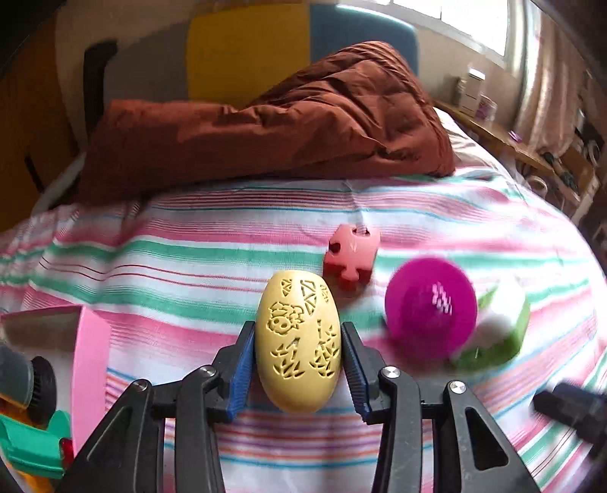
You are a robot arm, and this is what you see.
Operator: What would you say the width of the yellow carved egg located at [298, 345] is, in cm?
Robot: 3.9
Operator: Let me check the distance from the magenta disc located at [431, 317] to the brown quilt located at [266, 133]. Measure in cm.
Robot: 18.1
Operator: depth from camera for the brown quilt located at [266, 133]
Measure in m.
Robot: 0.172
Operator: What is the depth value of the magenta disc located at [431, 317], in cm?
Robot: 10.7
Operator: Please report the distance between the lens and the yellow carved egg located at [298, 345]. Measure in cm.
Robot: 9.4
